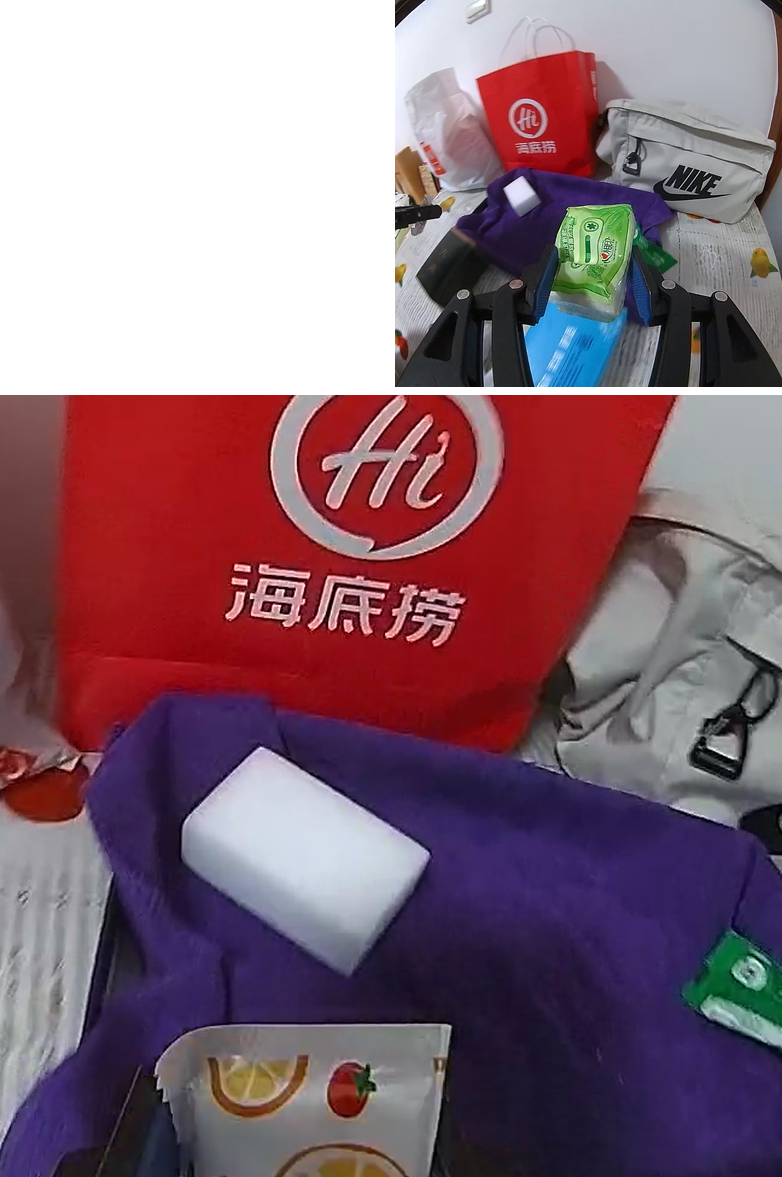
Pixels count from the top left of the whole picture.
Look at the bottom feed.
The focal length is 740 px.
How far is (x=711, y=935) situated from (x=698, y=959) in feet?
0.067

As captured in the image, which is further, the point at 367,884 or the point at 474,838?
the point at 474,838

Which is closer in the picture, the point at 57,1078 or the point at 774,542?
the point at 57,1078

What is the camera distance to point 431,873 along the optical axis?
326 millimetres

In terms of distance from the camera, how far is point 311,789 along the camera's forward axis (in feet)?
0.931

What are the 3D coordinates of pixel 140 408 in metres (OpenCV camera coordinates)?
(-0.079, -0.132, 0.219)

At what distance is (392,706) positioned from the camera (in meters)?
0.340

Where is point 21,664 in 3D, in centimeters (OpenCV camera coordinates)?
(-15.8, -5.8, 29.2)

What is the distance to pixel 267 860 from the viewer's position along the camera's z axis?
0.855ft

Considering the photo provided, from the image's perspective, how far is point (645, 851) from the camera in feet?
1.221

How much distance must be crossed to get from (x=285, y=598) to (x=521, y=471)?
4.21 inches

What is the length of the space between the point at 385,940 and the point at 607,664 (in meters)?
0.187

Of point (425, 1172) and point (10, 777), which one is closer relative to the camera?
point (425, 1172)

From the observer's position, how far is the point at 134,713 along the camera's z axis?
1.020 feet

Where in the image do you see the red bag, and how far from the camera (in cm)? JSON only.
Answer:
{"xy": [368, 422], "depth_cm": 24.2}

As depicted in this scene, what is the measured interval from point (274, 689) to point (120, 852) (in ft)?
0.378

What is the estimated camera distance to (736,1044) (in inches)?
12.48

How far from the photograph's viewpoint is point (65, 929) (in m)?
0.249
